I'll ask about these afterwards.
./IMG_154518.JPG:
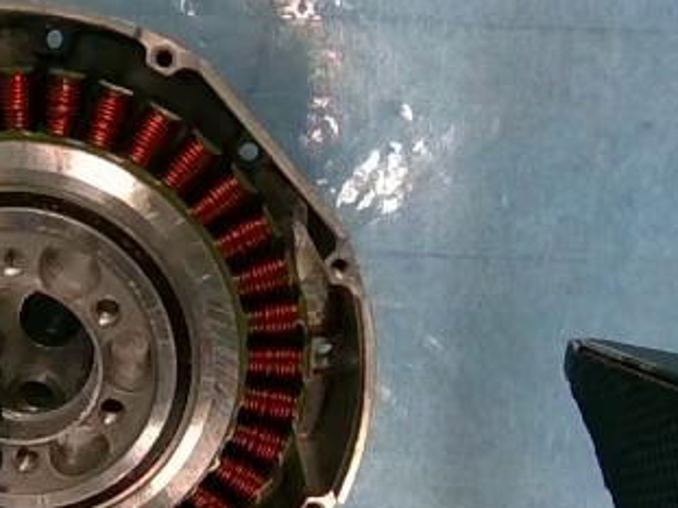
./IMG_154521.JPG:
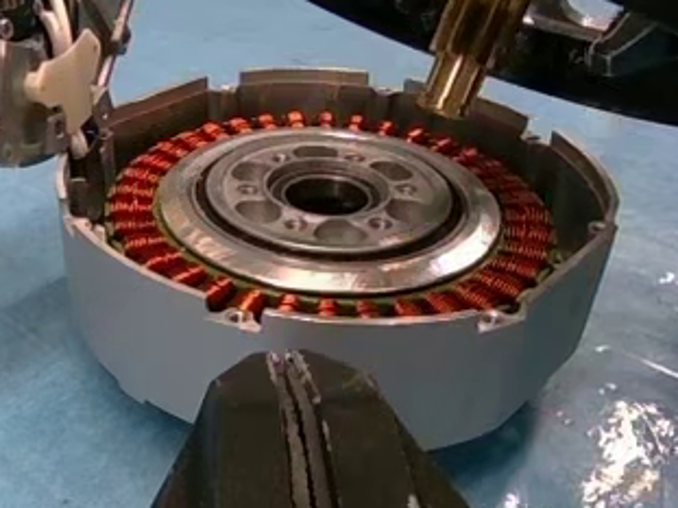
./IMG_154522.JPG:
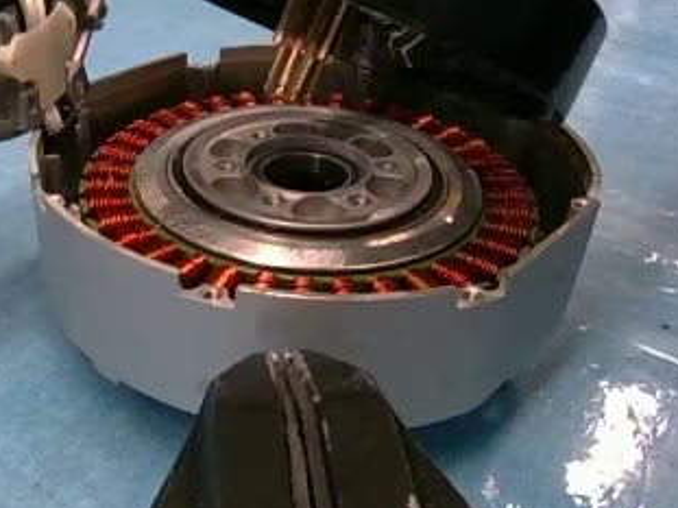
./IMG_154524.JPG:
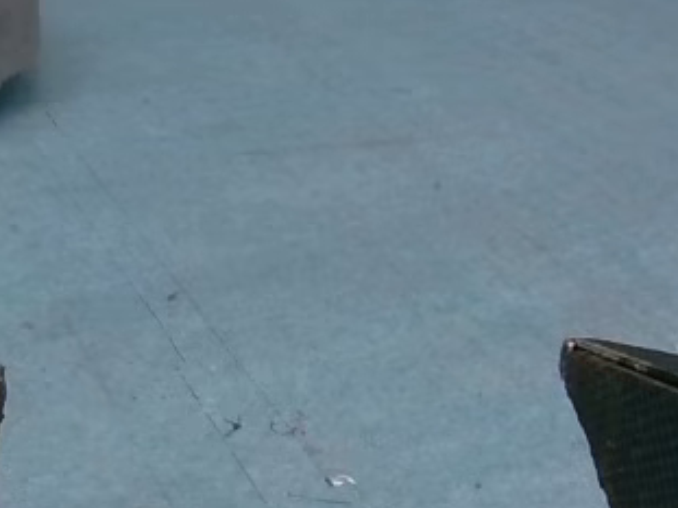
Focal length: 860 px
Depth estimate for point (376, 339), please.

19.8 centimetres, roughly.

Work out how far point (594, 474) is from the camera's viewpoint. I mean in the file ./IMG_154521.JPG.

Around 15.1 centimetres.

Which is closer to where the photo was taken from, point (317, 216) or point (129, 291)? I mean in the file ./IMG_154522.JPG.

Pretty sure it's point (129, 291).

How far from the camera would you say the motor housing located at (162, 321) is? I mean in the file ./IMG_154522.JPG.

Around 11.5 centimetres.

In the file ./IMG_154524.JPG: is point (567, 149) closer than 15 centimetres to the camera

no

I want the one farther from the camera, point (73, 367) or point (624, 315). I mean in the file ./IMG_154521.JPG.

Probably point (624, 315).

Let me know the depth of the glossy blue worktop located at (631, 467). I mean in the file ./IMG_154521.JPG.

Depth: 15.4 centimetres.

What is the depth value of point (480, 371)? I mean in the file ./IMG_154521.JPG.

Roughly 12.7 centimetres.

